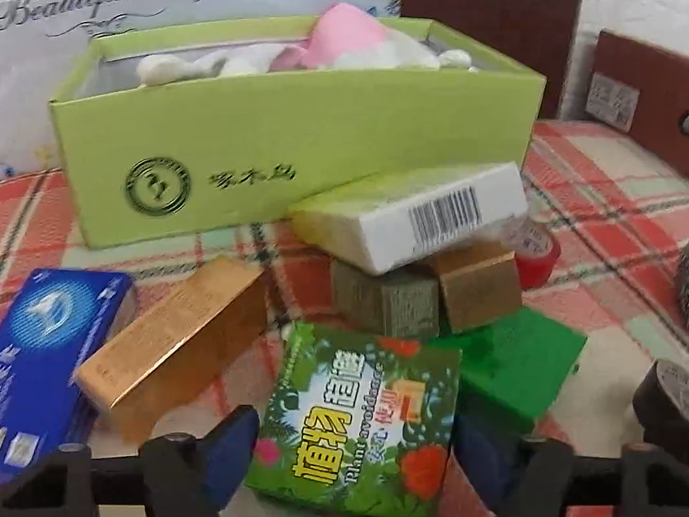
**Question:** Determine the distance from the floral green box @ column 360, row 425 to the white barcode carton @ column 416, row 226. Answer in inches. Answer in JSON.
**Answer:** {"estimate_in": 2.6}

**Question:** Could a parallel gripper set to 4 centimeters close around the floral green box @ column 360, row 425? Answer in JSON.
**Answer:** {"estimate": false}

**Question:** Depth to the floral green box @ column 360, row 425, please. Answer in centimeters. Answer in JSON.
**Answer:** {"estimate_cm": 14.0}

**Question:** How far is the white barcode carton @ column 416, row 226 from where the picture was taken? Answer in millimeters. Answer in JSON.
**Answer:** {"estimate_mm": 159}

